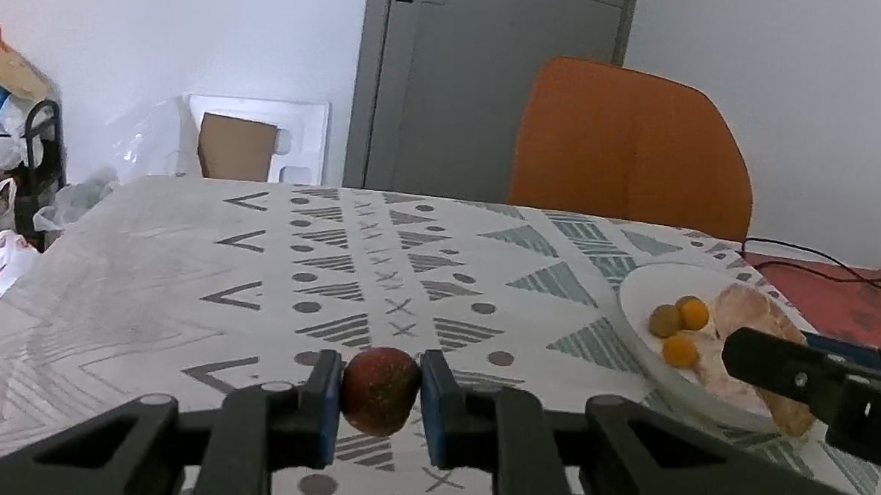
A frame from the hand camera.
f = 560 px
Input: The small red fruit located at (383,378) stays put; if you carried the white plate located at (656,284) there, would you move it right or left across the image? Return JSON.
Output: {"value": "left"}
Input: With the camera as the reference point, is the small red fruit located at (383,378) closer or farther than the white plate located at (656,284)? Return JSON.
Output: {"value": "closer"}
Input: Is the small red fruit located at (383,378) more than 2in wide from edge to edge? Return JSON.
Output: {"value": false}
